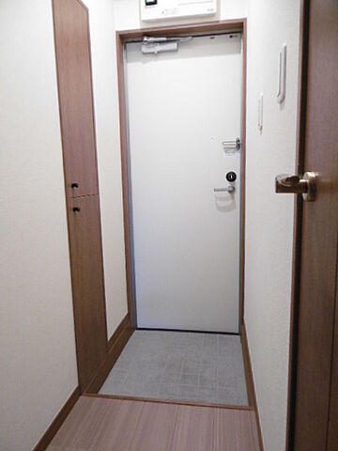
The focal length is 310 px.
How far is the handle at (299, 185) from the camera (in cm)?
51.3
